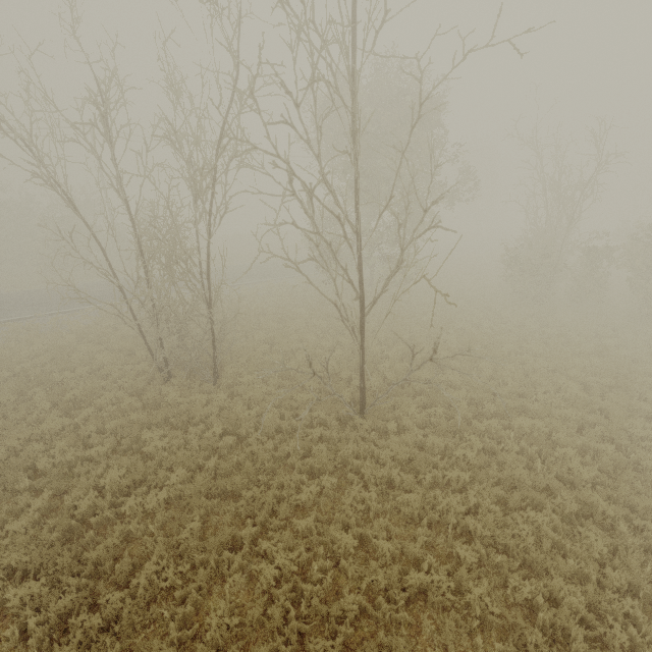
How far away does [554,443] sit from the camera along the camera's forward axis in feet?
31.4

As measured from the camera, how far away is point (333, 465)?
864 cm

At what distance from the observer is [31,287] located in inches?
978

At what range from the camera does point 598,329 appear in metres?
16.8

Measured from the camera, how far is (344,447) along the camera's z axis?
8.83 metres

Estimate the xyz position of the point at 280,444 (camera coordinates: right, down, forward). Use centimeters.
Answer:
(-136, 356, 979)

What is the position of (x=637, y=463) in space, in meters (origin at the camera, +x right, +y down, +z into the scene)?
(8.56, 3.77, 8.97)

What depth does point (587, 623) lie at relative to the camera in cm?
560

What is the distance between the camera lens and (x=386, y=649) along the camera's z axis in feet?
16.6

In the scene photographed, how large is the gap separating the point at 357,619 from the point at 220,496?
13.2 feet

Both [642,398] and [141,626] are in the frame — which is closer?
[141,626]

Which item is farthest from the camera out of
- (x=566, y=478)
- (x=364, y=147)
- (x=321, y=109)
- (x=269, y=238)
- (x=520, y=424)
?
(x=269, y=238)

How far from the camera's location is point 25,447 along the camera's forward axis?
9.05m

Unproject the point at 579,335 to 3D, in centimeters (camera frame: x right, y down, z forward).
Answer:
(1245, 48, 1603)

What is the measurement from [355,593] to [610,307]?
76.6 ft

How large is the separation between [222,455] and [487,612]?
275 inches

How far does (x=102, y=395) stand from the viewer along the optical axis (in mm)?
12008

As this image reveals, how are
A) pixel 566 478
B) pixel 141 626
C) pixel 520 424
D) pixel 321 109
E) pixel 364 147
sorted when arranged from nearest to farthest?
pixel 141 626, pixel 566 478, pixel 520 424, pixel 364 147, pixel 321 109

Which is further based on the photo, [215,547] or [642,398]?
[642,398]

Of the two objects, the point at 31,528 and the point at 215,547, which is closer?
the point at 215,547

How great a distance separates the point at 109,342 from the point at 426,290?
19.1 m

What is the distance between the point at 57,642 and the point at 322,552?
4653mm

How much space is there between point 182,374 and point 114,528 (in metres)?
6.36
